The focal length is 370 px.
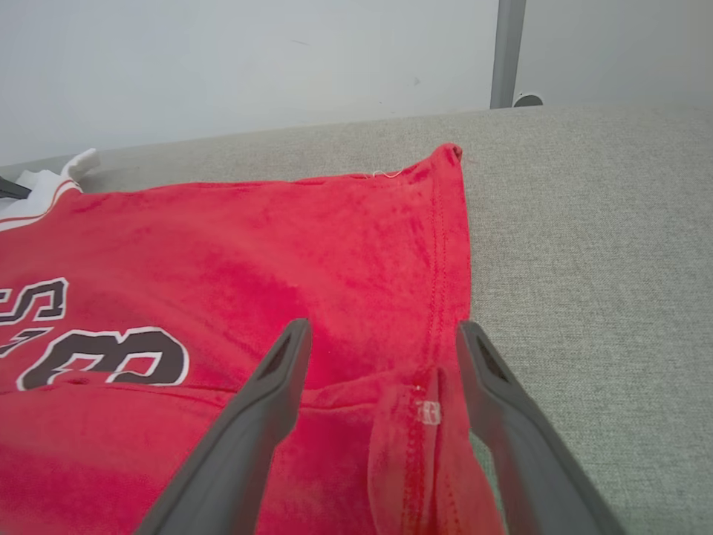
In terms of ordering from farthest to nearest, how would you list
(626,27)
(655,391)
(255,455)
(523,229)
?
(626,27)
(523,229)
(655,391)
(255,455)

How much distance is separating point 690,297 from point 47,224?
0.41m

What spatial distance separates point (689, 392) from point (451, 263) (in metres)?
0.11

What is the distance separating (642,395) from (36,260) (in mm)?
348

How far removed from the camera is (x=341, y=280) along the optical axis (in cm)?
19.4

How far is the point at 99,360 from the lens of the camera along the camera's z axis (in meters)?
0.18

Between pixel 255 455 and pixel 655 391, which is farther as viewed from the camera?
pixel 655 391

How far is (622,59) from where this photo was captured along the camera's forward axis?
1.698 ft

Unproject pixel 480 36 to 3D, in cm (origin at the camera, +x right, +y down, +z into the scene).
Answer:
(15.9, -29.8, 45.9)

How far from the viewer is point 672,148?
250 mm

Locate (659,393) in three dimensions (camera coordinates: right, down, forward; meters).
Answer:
(0.126, 0.053, 0.144)

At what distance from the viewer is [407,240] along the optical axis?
7.98 inches

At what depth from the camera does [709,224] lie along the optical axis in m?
0.20

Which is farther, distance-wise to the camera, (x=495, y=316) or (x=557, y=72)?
(x=557, y=72)

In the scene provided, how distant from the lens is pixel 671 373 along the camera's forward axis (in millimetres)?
148

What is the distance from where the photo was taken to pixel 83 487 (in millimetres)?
146

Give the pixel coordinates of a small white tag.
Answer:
(428, 410)

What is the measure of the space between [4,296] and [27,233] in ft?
0.23
